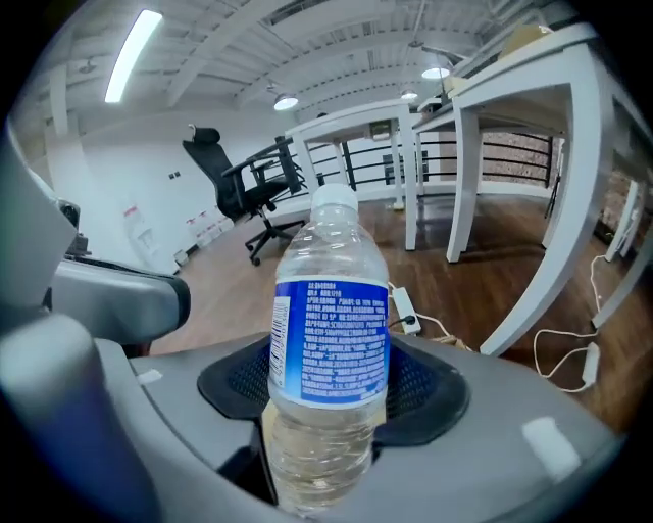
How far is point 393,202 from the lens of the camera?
1.52m

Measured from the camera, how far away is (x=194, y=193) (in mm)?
2091

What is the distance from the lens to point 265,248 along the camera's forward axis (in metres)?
1.39

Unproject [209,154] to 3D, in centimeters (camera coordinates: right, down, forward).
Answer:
(-94.2, -81.7, 89.3)

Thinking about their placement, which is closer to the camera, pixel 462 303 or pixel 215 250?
pixel 462 303

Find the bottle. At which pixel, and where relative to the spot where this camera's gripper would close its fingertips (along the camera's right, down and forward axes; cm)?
[333, 337], offset (0.9, -1.4, -3.7)

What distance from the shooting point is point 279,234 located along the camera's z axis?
1.25 metres

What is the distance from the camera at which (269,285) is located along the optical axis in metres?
0.93

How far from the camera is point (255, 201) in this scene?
3.289ft

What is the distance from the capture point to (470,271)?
58.9 cm

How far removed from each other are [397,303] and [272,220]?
2058mm

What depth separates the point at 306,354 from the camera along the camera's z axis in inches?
2.73

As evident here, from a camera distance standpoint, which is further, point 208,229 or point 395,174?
point 208,229

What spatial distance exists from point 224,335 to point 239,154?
3.85m

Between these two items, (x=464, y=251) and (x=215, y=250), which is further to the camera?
(x=215, y=250)

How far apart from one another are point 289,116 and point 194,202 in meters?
4.46

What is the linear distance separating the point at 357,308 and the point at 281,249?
1282 millimetres

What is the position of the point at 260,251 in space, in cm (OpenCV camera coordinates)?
(-63.7, -5.7, 136.7)
